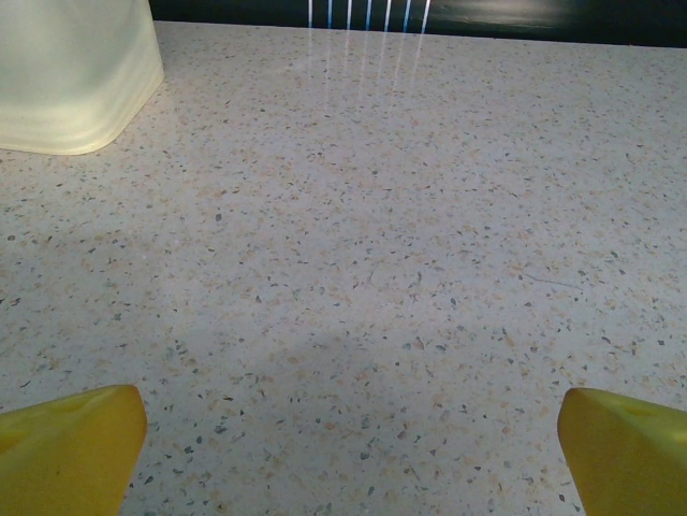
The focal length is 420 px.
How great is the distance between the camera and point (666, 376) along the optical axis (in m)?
0.177

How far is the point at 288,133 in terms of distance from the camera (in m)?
0.271

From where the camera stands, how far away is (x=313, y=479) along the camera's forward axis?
14.3 centimetres

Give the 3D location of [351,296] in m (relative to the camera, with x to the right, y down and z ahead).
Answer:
(0.004, 0.018, 0.193)

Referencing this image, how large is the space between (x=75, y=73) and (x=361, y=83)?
18.9cm

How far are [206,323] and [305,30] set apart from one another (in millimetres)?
306

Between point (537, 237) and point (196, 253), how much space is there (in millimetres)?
178

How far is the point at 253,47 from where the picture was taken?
0.348 meters

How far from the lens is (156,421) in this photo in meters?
0.152

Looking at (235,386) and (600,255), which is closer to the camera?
(235,386)

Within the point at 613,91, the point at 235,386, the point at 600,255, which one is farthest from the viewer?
the point at 613,91

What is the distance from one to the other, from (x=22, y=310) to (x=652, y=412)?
0.220m

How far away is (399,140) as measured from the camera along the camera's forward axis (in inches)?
10.82

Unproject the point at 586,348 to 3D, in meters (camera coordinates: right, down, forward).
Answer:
(0.107, 0.040, 0.183)

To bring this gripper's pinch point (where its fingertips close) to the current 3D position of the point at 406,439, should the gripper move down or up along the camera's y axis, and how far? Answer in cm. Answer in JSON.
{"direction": "down", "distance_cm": 3.3}

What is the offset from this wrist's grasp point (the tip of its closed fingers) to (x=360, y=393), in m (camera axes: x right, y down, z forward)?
(0.005, 0.019, 0.070)

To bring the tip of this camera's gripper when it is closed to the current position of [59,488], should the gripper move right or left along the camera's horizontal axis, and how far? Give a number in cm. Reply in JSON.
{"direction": "left", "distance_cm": 4.8}

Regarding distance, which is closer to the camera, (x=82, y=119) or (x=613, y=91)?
(x=82, y=119)

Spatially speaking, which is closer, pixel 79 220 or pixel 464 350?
pixel 464 350

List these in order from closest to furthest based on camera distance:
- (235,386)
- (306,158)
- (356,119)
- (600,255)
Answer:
(235,386)
(600,255)
(306,158)
(356,119)

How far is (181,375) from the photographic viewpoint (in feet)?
0.537

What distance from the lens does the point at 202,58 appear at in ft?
1.081

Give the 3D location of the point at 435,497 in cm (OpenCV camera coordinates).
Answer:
(3.1, 8.2, 14.2)

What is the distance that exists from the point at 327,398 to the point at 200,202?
12.8 centimetres

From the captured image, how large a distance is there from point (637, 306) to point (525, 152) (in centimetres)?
12.3

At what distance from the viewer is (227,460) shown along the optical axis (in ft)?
0.476

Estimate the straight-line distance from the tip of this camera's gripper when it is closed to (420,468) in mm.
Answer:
73
